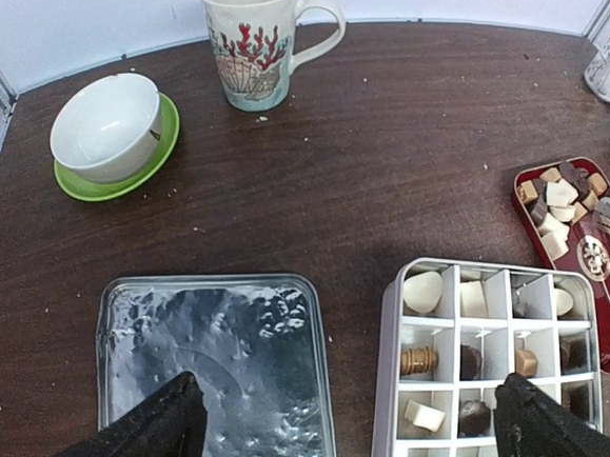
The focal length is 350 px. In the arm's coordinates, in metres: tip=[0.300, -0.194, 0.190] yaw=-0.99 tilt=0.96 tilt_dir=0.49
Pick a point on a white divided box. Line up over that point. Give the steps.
White divided box: pixel (497, 333)
Where the gripper would land: (320, 400)
Gap right in the image: about 0.136 m
Gap up in the image: about 0.046 m
Image right, in the arm's axes = (cos(yaw), sin(yaw)) = (cos(-0.99), sin(-0.99)) = (0.549, -0.836)
Image up, in the arm's axes = (-sin(yaw), cos(yaw)) = (0.836, 0.549)
Move = gap right * image right + gap up * image up = 0.136 * (0.549, -0.836) + 0.046 * (0.836, 0.549) = (0.113, -0.088) m
Target = tip + move = (0.300, -0.194) + (0.113, -0.088) = (0.413, -0.282) m
Length of the move = sqrt(0.113^2 + (-0.088)^2) = 0.143 m
Lined up before the move (within 0.02 m)? 0.143 >= 0.02, so no
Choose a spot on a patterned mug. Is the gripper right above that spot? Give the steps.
Patterned mug: pixel (254, 6)
Where the gripper would land: (320, 400)
Gap right in the image: about -0.074 m
Gap up in the image: about 0.271 m
Image right, in the arm's axes = (cos(yaw), sin(yaw)) = (cos(-0.99), sin(-0.99)) = (0.549, -0.836)
Image up, in the arm's axes = (-sin(yaw), cos(yaw)) = (0.836, 0.549)
Move = gap right * image right + gap up * image up = -0.074 * (0.549, -0.836) + 0.271 * (0.836, 0.549) = (0.186, 0.211) m
Target = tip + move = (0.300, -0.194) + (0.186, 0.211) = (0.486, 0.017) m
Length of the move = sqrt(0.186^2 + 0.211^2) = 0.281 m
Lined up (within 0.02 m)? 0.281 >= 0.02, so no
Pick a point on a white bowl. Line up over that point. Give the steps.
White bowl: pixel (106, 131)
Where the gripper would land: (320, 400)
Gap right in the image: about -0.238 m
Gap up in the image: about 0.228 m
Image right, in the arm's axes = (cos(yaw), sin(yaw)) = (cos(-0.99), sin(-0.99)) = (0.549, -0.836)
Image up, in the arm's axes = (-sin(yaw), cos(yaw)) = (0.836, 0.549)
Move = gap right * image right + gap up * image up = -0.238 * (0.549, -0.836) + 0.228 * (0.836, 0.549) = (0.060, 0.324) m
Target = tip + move = (0.300, -0.194) + (0.060, 0.324) = (0.360, 0.130) m
Length of the move = sqrt(0.060^2 + 0.324^2) = 0.330 m
Lined up before the move (within 0.02 m)? 0.330 >= 0.02, so no
